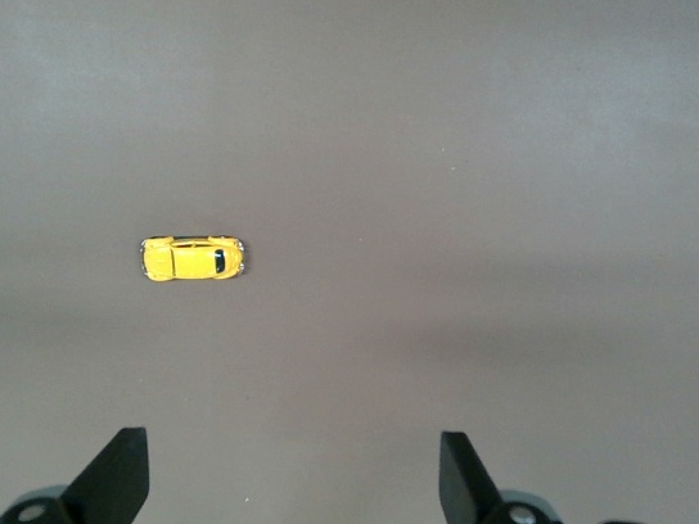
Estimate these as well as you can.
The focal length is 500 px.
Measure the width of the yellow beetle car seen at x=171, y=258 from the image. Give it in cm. 4.4 centimetres
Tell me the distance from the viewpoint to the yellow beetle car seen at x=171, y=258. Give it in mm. 529 millimetres
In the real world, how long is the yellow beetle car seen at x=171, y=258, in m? 0.109 metres
